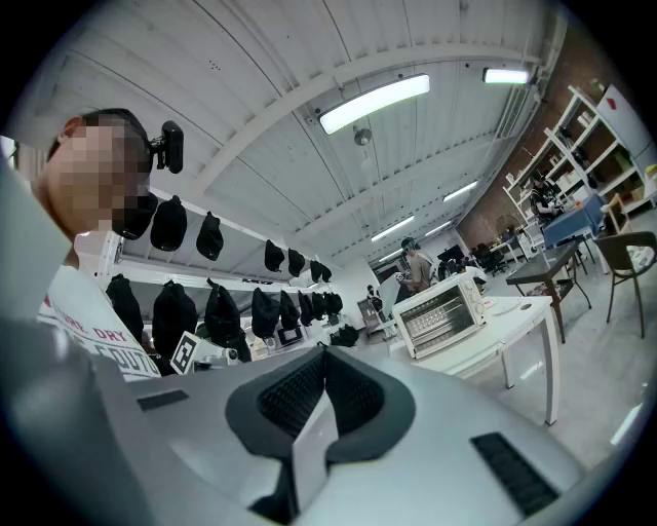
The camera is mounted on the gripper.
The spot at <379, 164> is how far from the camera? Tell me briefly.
Roughly 7.1 feet from the viewpoint.
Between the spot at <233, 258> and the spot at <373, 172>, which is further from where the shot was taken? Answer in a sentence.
The spot at <373, 172> is the more distant one.
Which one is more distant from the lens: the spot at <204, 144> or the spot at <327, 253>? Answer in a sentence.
The spot at <327, 253> sits farther back.
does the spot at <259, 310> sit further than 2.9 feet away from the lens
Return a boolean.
false
